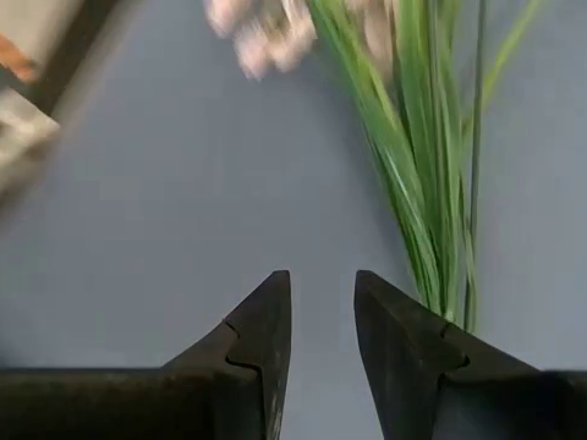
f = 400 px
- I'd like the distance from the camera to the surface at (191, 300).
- Maybe 0.156 m.
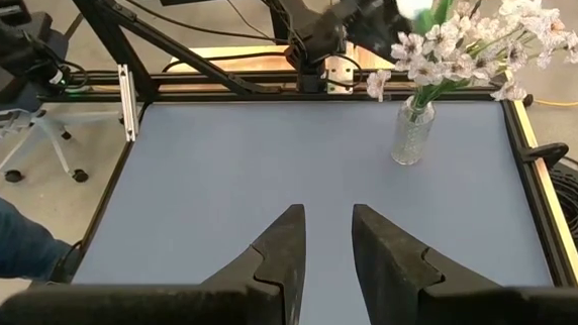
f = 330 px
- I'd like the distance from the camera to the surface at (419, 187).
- Maybe 0.546 m.
